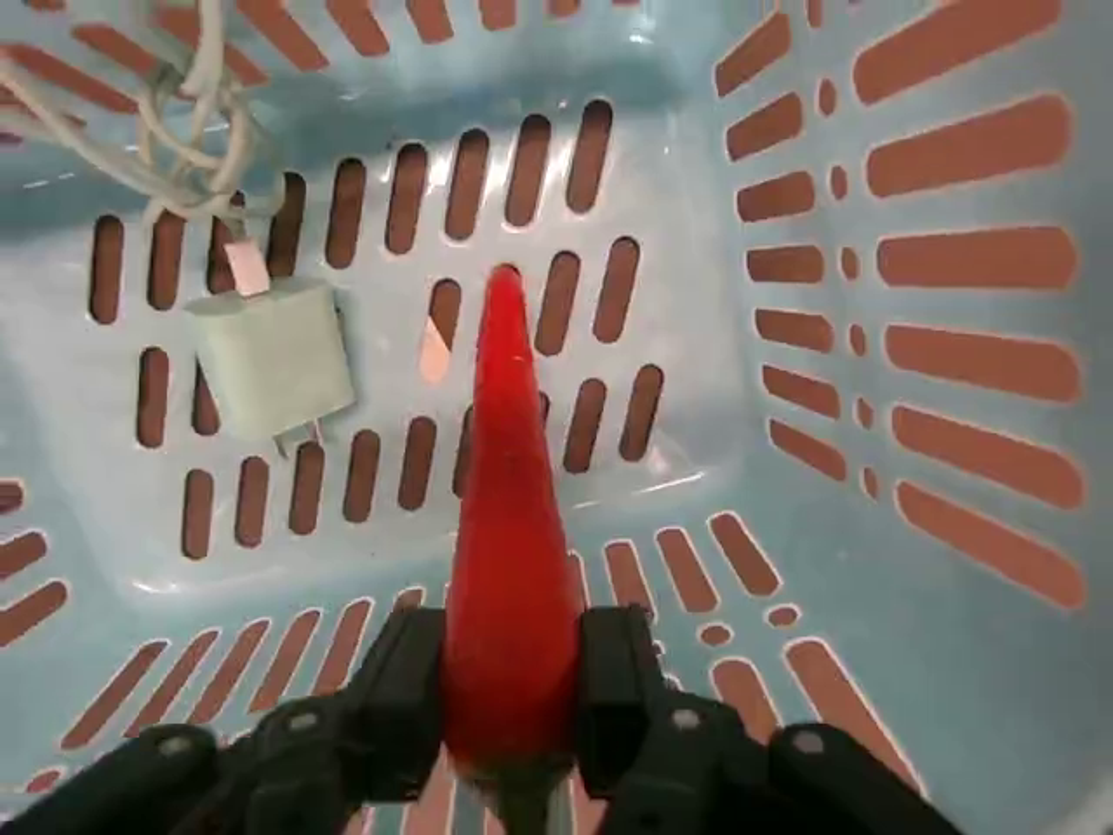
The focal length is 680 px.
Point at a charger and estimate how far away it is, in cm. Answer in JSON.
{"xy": [275, 362], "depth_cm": 21.7}
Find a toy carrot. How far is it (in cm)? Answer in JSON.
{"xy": [508, 522], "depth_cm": 14.1}
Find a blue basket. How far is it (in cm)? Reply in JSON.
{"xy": [905, 435], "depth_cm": 16.1}
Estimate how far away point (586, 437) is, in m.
0.259
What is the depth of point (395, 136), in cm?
23.2
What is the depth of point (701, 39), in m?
0.208
